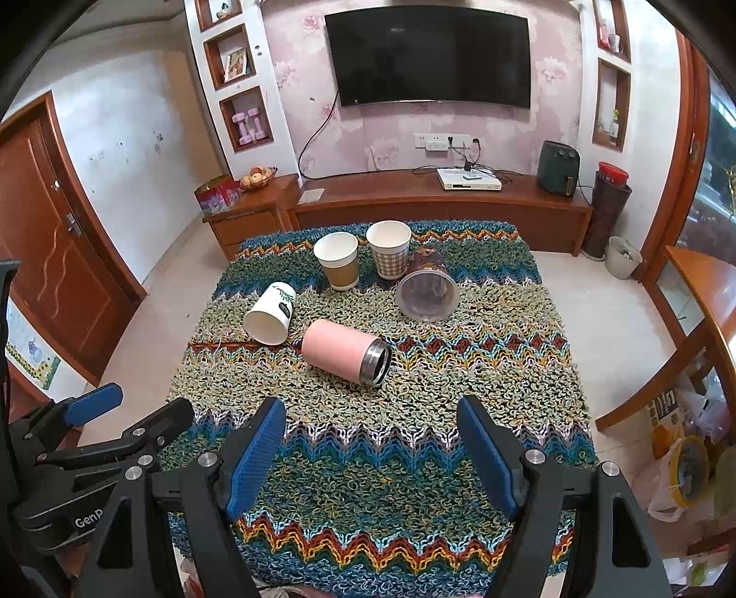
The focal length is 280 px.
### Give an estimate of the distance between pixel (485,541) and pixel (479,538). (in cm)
0.8 cm.

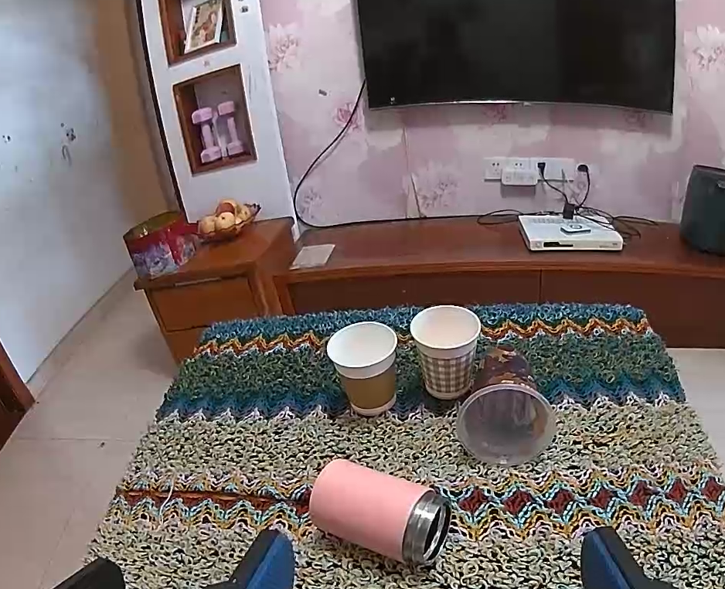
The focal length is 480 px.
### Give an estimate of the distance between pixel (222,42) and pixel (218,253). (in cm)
78.0 cm.

